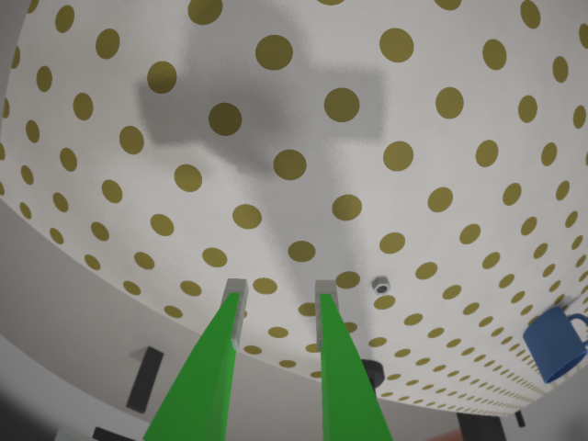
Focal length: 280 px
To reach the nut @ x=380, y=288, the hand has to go right.
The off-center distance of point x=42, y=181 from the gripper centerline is 257 millimeters left.
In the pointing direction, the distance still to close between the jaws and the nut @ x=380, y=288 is 85 millimeters.
